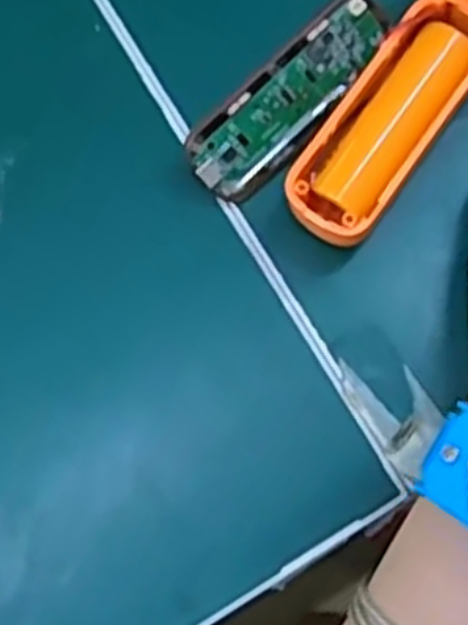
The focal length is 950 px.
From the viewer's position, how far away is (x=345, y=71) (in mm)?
316

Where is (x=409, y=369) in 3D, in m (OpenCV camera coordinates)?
(0.056, 0.017, 0.308)

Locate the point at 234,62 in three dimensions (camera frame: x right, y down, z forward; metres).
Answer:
(0.000, -0.092, 0.343)

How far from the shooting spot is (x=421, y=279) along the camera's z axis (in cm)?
31.6

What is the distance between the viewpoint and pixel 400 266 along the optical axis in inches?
12.45

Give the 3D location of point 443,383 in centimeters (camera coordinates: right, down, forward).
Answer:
(6.6, 2.2, 30.7)

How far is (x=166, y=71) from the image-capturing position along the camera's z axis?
13.20 inches

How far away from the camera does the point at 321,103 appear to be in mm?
318

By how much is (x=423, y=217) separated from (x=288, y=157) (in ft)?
0.164

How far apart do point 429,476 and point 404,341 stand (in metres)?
0.063

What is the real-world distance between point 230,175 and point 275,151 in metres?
0.018

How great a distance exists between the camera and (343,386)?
30.7cm

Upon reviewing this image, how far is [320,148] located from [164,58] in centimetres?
7.7

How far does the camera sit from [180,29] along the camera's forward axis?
13.45 inches

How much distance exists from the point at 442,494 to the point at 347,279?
8.4 cm

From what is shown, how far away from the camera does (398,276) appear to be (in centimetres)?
31.5

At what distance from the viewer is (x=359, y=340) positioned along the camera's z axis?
1.018 ft
